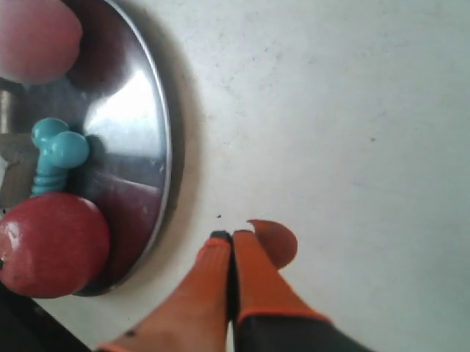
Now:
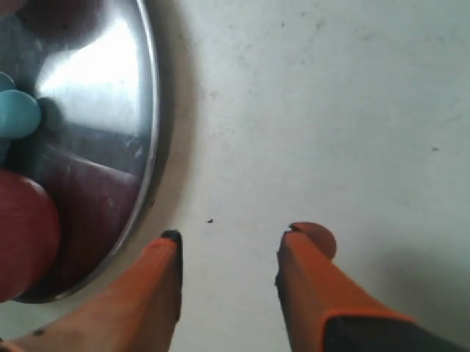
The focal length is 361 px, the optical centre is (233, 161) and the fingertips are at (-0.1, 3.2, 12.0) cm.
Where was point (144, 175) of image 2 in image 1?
[165, 185]
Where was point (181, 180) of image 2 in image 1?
[194, 187]
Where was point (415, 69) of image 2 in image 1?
[349, 80]
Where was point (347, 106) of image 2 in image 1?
[305, 115]
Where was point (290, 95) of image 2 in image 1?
[265, 111]
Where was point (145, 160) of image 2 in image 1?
[165, 174]
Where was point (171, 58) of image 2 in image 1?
[178, 93]
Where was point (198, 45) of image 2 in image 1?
[196, 81]
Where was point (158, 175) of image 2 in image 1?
[178, 185]
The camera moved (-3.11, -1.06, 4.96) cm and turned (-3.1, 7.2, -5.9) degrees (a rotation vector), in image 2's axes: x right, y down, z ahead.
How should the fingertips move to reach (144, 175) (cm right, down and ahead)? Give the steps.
Match in image 1: (165, 185)
Lens distortion: small
Corrected for the turn = (165, 185) rotated by (3.1, -7.2, 5.9) degrees = (116, 156)
Shift in x = 116 - 144 = -28 px
Pixels from centre = 116 - 233 = -117 px
Depth = (focal length · move right - pixels from centre · move ahead) / shift = (361 · (-3.11) - (-117) · 4.96) / (-28) = (-1122.71 - (-580.32)) / (-28) = -542.39 / (-28) = 19.4 cm
Right of the camera = (x - centre x) · depth / focal length = (144 - 233) · 19.4 / 361 = -4.8 cm
Down from the camera = (y - centre y) · depth / focal length = (175 - 161) · 19.4 / 361 = 0.8 cm
From the fingertips = (right, down, depth) - fingertips = (-4.8, 0.8, 19.4) - (-0.1, 3.2, 12.0) = (-4.7, -2.4, 7.4) cm
Between the fingers? no
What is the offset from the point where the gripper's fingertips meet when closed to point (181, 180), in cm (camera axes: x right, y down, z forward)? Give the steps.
Match in image 1: (194, 187)
Lens distortion: small
Corrected for the turn = (194, 187) rotated by (3.1, -7.2, 5.9) degrees = (146, 161)
Shift in x = 146 - 181 = -35 px
Pixels from centre = 146 - 233 = -87 px
Depth = (focal length · move right - pixels from centre · move ahead) / shift = (361 · (-3.11) - (-87) · 4.96) / (-35) = (-1122.71 - (-431.52)) / (-35) = -691.19 / (-35) = 19.7 cm
Right of the camera = (x - centre x) · depth / focal length = (181 - 233) · 19.7 / 361 = -2.8 cm
Down from the camera = (y - centre y) · depth / focal length = (180 - 161) · 19.7 / 361 = 1.0 cm
From the fingertips = (right, down, depth) - fingertips = (-2.8, 1.0, 19.7) - (-0.1, 3.2, 12.0) = (-2.7, -2.2, 7.7) cm
Between the fingers? no
